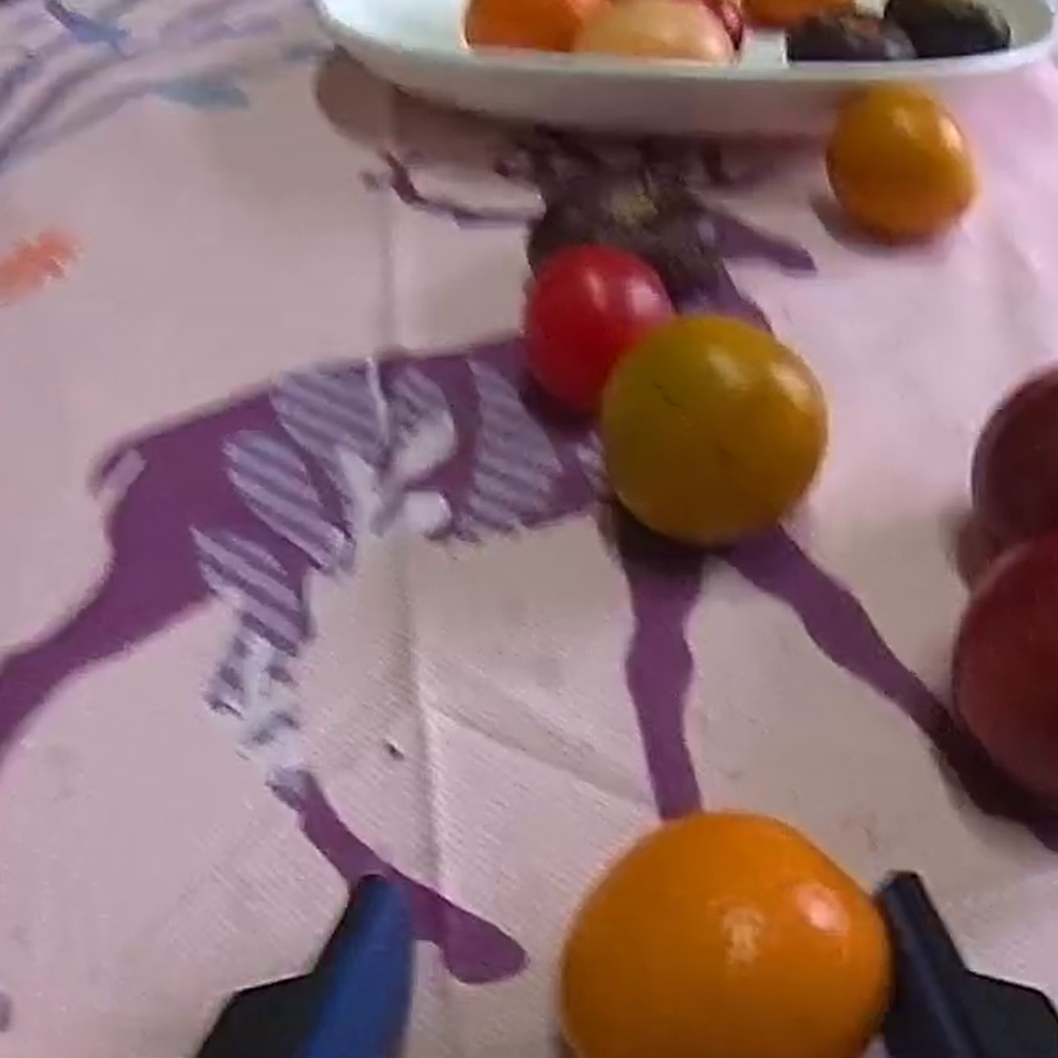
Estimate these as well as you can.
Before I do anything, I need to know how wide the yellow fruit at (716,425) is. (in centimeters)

3.5 cm

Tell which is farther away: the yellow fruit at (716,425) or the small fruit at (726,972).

The yellow fruit

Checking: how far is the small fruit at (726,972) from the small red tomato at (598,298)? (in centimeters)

12.4 cm

